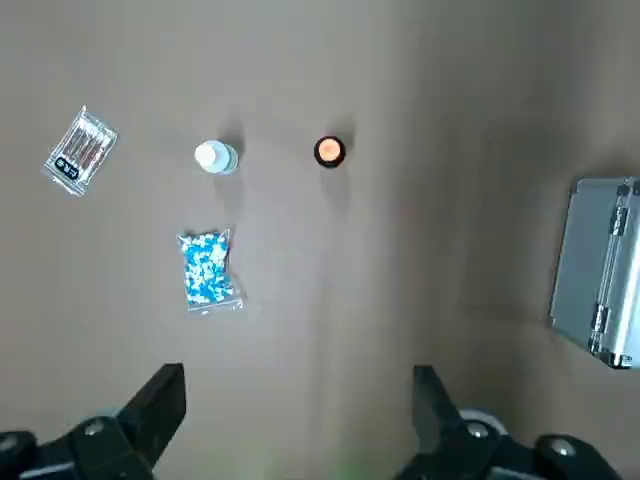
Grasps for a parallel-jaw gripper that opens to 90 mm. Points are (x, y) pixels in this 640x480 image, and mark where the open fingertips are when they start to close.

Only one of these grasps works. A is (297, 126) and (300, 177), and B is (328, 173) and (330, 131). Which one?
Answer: B

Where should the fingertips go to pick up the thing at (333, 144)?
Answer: [[307, 155], [351, 149]]

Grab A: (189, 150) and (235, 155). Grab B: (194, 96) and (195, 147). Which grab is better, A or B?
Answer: A

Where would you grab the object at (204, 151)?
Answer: [[199, 172], [226, 143]]

